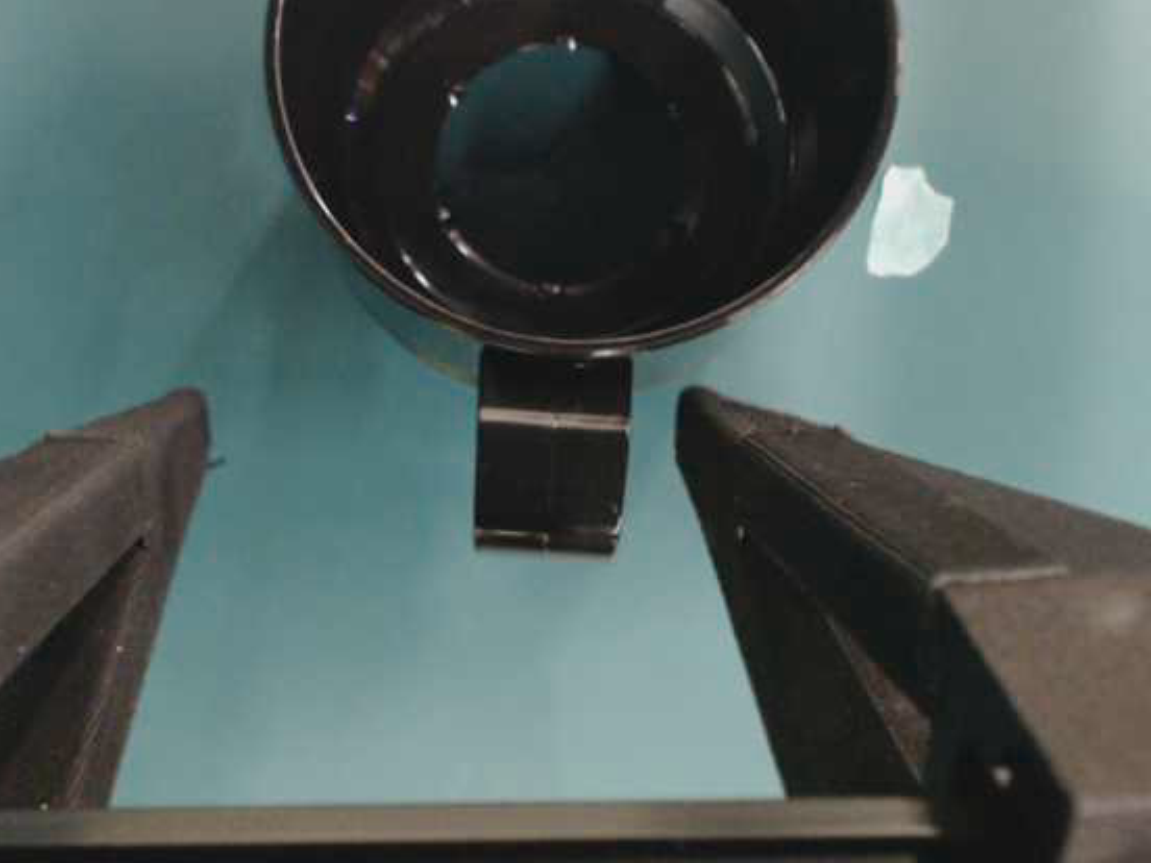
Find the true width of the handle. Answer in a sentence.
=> I'd estimate 0.7 in.
